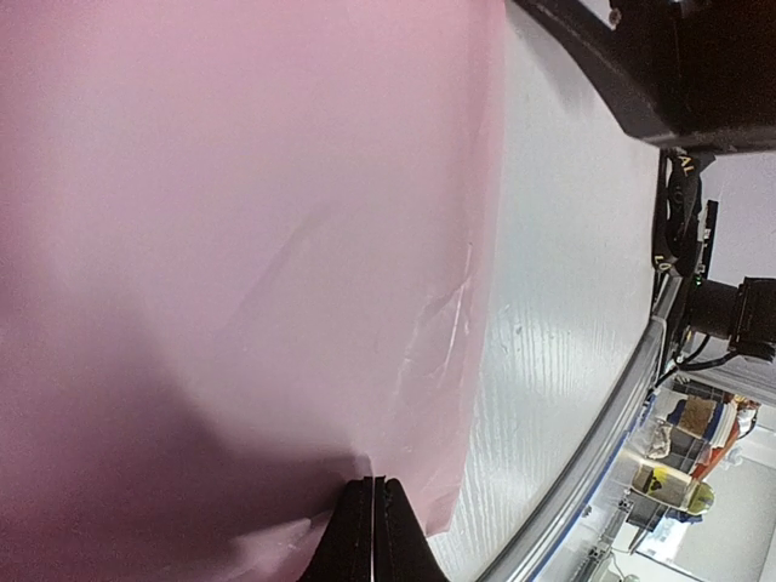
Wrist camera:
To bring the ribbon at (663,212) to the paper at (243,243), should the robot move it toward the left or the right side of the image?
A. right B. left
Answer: B. left
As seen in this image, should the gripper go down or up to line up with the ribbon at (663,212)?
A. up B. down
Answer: A. up
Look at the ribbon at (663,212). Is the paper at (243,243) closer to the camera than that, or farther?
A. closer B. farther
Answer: A. closer
